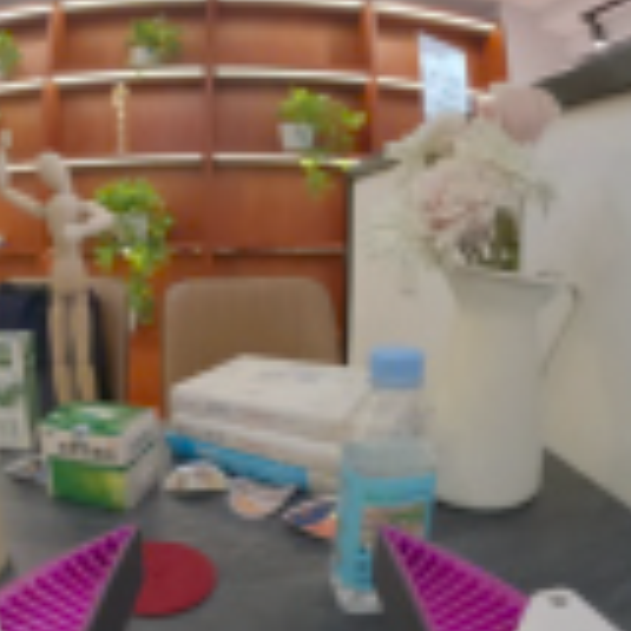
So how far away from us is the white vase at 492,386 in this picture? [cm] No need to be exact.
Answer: 44 cm
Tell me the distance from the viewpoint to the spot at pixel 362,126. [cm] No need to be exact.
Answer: 250 cm
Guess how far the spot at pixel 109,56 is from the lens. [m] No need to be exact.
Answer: 2.26 m
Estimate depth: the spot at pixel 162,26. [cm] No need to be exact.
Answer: 215 cm
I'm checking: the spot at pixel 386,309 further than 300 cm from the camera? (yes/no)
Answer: No
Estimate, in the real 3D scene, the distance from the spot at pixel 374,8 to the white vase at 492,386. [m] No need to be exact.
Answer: 2.53 m
